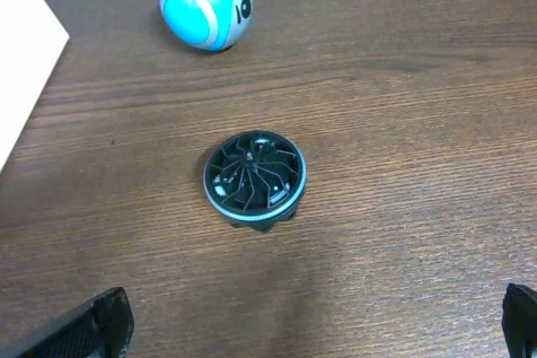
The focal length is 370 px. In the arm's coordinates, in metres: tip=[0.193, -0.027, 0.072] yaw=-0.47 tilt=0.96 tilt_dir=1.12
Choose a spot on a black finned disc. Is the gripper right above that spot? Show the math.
Black finned disc: pixel (254, 181)
Where the gripper would land: (310, 343)
Offset right in the picture: about -0.029 m
Offset up in the picture: about 0.072 m
Picture right, in the arm's axes = (cos(yaw), sin(yaw)) = (cos(-0.47), sin(-0.47)) = (0.892, -0.453)
Picture up, in the arm's axes = (-sin(yaw), cos(yaw)) = (0.453, 0.892)
Move = offset right * picture right + offset up * picture up = -0.029 * (0.892, -0.453) + 0.072 * (0.453, 0.892) = (0.007, 0.077) m
Target = tip + move = (0.193, -0.027) + (0.007, 0.077) = (0.200, 0.050) m
Length of the move = sqrt(0.007^2 + 0.077^2) = 0.077 m
Lined up (within 0.02 m)? 0.077 >= 0.02, so no
